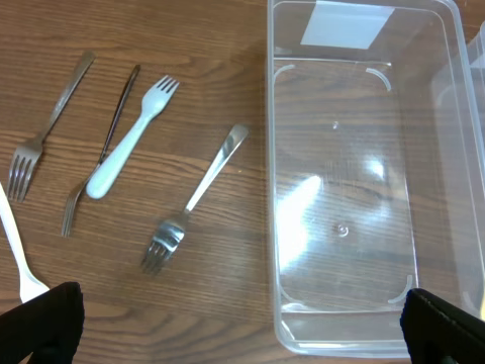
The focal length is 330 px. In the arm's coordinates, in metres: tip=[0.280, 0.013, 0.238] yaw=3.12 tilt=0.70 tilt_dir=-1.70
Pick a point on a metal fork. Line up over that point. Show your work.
Metal fork: pixel (170, 232)
Going straight down, the gripper lands at: (221, 273)
Gap right in the picture ≈ -0.054 m
Gap up in the picture ≈ 0.041 m
Picture right, in the arm's axes = (cos(yaw), sin(yaw)) = (cos(3.12), sin(3.12)) = (-1.000, 0.022)
Picture up, in the arm's axes = (-sin(yaw), cos(yaw)) = (-0.022, -1.000)
Move = gap right × picture right + gap up × picture up = -0.054 × (-1.000, 0.022) + 0.041 × (-0.022, -1.000) = (0.053, -0.042) m
New position = tip + move = (0.280, 0.013) + (0.053, -0.042) = (0.333, -0.029) m
Length of the move = √(0.053² + (-0.042)²) = 0.068 m
Lined up before moving (within 0.02 m)? 0.068 ≥ 0.02, so no
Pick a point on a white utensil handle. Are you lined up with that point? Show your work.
White utensil handle: pixel (103, 178)
Going straight down, the gripper lands at: (221, 273)
Gap right in the picture ≈ -0.125 m
Gap up in the picture ≈ 0.093 m
Picture right, in the arm's axes = (cos(yaw), sin(yaw)) = (cos(3.12), sin(3.12)) = (-1.000, 0.022)
Picture up, in the arm's axes = (-sin(yaw), cos(yaw)) = (-0.022, -1.000)
Move = gap right × picture right + gap up × picture up = -0.125 × (-1.000, 0.022) + 0.093 × (-0.022, -1.000) = (0.123, -0.096) m
New position = tip + move = (0.280, 0.013) + (0.123, -0.096) = (0.403, -0.083) m
Length of the move = √(0.123² + (-0.096)²) = 0.156 m
Lined up (within 0.02 m)? 0.156 ≥ 0.02, so no
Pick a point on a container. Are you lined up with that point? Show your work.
Container: pixel (381, 212)
Going straight down, the gripper lands at: (221, 273)
Gap right in the picture ≈ 0.175 m
Gap up in the picture ≈ 0.066 m
Picture right, in the arm's axes = (cos(yaw), sin(yaw)) = (cos(3.12), sin(3.12)) = (-1.000, 0.022)
Picture up, in the arm's axes = (-sin(yaw), cos(yaw)) = (-0.022, -1.000)
Move = gap right × picture right + gap up × picture up = 0.175 × (-1.000, 0.022) + 0.066 × (-0.022, -1.000) = (-0.176, -0.062) m
New position = tip + move = (0.280, 0.013) + (-0.176, -0.062) = (0.104, -0.049) m
Length of the move = √((-0.176)² + (-0.062)²) = 0.187 m
Lined up (within 0.02 m)? 0.187 ≥ 0.02, so no
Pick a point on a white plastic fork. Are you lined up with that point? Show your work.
White plastic fork: pixel (157, 97)
Going straight down, the gripper lands at: (221, 273)
Gap right in the picture ≈ -0.076 m
Gap up in the picture ≈ 0.187 m
Picture right, in the arm's axes = (cos(yaw), sin(yaw)) = (cos(3.12), sin(3.12)) = (-1.000, 0.022)
Picture up, in the arm's axes = (-sin(yaw), cos(yaw)) = (-0.022, -1.000)
Move = gap right × picture right + gap up × picture up = -0.076 × (-1.000, 0.022) + 0.187 × (-0.022, -1.000) = (0.072, -0.189) m
New position = tip + move = (0.280, 0.013) + (0.072, -0.189) = (0.352, -0.176) m
Length of the move = √(0.072² + (-0.189)²) = 0.202 m
Lined up (within 0.02 m)? 0.202 ≥ 0.02, so no
